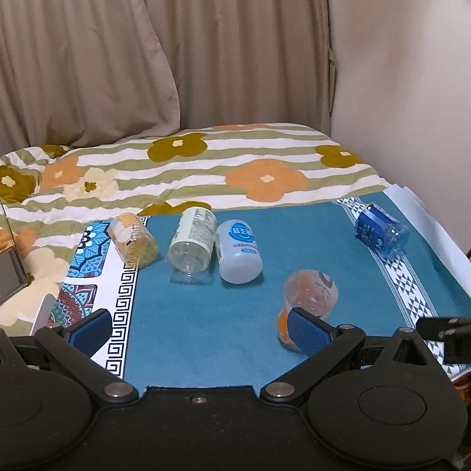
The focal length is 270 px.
Which way the teal cloth at (205, 324) moves to reach the yellow-filled jar, left or right in the image: left.
Left/right direction to push the teal cloth at (205, 324) to the blue cup: right.
If the robot picked up the blue cup, it would carry it to the white bottle by moving it to the left in the frame.
Toward the teal cloth at (205, 324), the white bottle must move in the image in this vertical direction: down.
The vertical direction in the picture that takes the teal cloth at (205, 324) to the yellow-filled jar is up.
Vertical direction in the photo, the blue cup to the teal cloth at (205, 324): down.
